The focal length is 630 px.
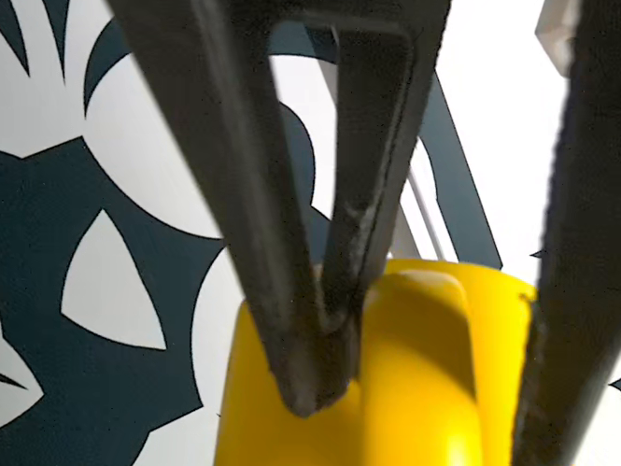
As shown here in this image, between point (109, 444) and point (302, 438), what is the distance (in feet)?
1.661

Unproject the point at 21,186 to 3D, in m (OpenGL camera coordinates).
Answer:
(-0.214, 0.037, -0.550)

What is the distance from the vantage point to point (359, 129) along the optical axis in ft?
0.380

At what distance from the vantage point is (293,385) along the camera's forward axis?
4.10 inches

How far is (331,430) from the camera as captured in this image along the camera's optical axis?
0.371 feet

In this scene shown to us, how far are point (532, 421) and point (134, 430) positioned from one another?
0.546 m

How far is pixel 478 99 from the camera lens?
1.746 feet

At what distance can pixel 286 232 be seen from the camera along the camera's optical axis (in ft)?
0.298

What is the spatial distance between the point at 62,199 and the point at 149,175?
6.7cm

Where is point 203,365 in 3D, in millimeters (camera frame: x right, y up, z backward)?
(-83, -104, -574)

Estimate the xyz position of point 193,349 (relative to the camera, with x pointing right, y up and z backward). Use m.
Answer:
(-0.091, -0.091, -0.572)

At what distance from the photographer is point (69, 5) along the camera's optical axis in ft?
1.742

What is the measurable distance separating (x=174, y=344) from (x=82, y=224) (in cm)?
11.6

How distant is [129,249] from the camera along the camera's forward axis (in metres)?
0.559

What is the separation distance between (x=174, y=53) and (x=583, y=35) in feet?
0.163

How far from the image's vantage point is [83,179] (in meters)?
0.550

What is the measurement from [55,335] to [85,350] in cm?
2.5

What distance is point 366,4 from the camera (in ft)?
0.312
